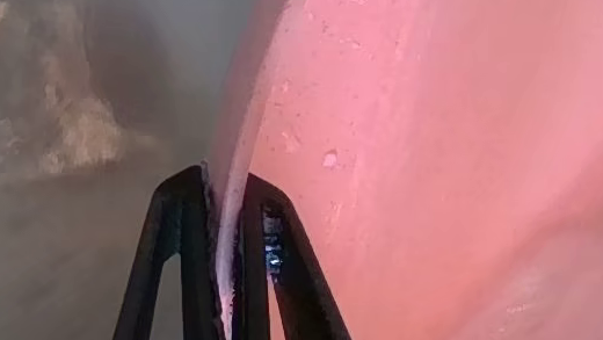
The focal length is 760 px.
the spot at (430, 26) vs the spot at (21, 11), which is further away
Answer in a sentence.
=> Comparing the spot at (430, 26) with the spot at (21, 11), the object at greater depth is the spot at (21, 11).
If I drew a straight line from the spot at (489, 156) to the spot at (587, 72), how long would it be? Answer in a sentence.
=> A straight line from the spot at (489, 156) to the spot at (587, 72) would be 3.6 cm long.
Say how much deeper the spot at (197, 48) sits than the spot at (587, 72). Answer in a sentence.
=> The extra depth of the spot at (197, 48) over the spot at (587, 72) is 19.4 cm.
